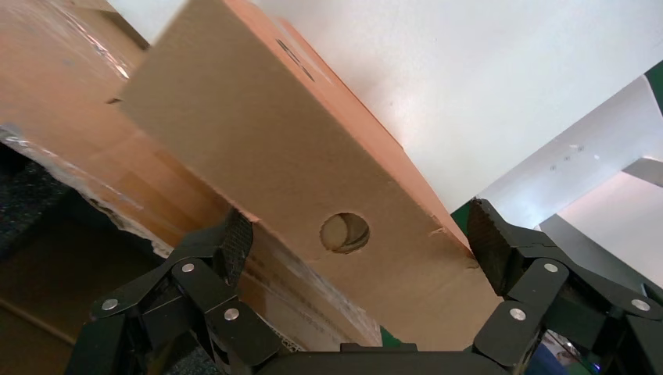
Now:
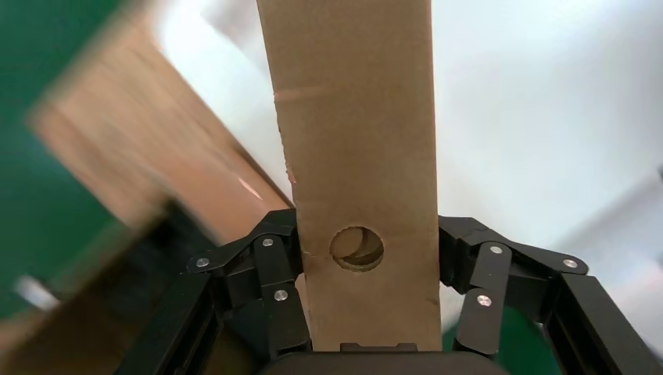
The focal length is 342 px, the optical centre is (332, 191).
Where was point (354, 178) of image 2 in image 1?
moved
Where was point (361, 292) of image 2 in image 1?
moved
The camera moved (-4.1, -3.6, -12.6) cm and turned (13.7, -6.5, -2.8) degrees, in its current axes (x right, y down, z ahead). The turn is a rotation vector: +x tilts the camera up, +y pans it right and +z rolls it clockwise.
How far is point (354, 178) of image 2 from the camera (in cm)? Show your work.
In image 1: it moved, so can't triangulate
Depth by eye ~ 12.2 cm
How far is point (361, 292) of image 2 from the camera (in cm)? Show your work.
In image 1: it moved, so can't triangulate
Depth by eye ~ 13.6 cm
